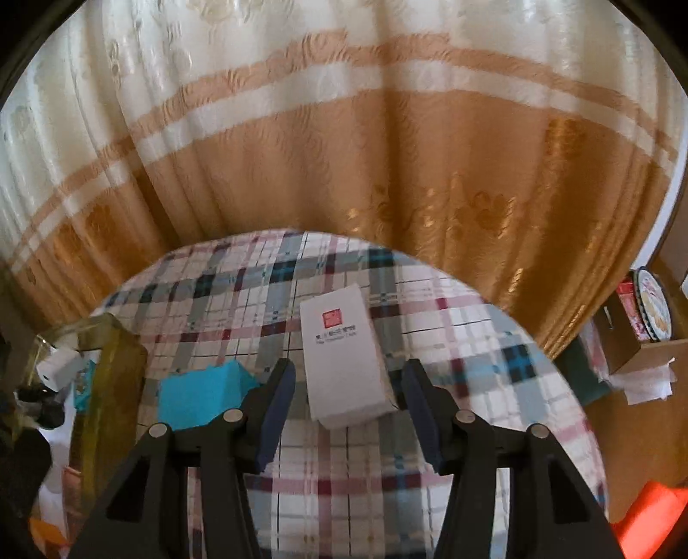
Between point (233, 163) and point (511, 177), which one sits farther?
point (511, 177)

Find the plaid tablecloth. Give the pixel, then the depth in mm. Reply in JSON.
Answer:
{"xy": [387, 486], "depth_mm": 112}

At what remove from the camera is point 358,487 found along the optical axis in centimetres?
11.4

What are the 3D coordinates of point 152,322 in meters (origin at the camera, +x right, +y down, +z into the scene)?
(-0.194, 0.026, 0.210)

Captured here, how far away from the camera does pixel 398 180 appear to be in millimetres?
290

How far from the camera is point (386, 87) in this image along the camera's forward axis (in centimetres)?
21.1

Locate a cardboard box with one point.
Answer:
[645,336]

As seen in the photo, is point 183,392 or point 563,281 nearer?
point 183,392

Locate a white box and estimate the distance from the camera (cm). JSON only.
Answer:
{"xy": [344, 366], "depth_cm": 13.6}

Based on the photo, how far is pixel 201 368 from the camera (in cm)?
17.5

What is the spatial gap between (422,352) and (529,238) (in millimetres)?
437

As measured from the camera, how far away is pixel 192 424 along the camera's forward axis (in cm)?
11.6

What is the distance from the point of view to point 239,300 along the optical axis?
0.209m

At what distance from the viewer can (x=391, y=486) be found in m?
0.112

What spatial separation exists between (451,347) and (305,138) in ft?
0.716

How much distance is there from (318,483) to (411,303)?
129 millimetres

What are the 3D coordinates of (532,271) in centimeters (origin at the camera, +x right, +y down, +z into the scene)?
(40.3, -5.3, 46.9)

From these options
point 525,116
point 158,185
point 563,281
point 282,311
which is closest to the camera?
point 282,311

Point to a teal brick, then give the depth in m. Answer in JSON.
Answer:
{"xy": [202, 398], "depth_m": 0.127}

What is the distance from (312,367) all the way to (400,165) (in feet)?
0.801

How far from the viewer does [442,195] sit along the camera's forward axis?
0.281 meters
